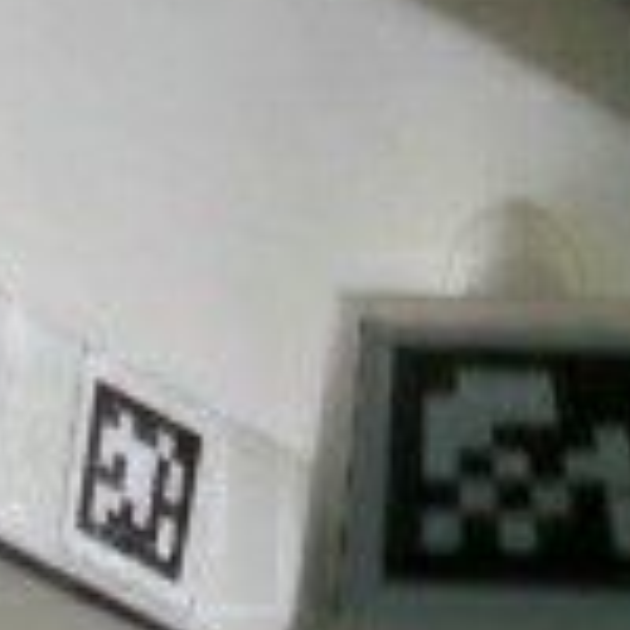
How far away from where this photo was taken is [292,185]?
9.9cm

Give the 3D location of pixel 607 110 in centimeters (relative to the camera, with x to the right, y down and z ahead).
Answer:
(2.8, -1.1, 9.4)

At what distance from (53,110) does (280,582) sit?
0.107 metres

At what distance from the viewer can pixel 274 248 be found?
0.101 metres

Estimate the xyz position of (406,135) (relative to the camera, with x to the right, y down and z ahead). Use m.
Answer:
(0.009, -0.010, 0.096)

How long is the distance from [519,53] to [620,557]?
4.0 centimetres

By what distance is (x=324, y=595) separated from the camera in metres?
0.061

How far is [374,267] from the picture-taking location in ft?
0.329

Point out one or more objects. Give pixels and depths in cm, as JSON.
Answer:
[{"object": "long white bar", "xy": [166, 3], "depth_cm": 9.7}, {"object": "tagged block", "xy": [526, 507], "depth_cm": 6.5}]

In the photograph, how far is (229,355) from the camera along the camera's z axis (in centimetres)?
10.4

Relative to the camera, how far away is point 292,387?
4.11 inches

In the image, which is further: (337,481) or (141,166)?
(141,166)

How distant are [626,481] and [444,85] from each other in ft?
0.115

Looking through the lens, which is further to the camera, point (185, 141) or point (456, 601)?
point (185, 141)

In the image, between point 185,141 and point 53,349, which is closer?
point 185,141

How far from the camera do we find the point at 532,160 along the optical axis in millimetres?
95

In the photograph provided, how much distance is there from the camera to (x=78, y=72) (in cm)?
10.0
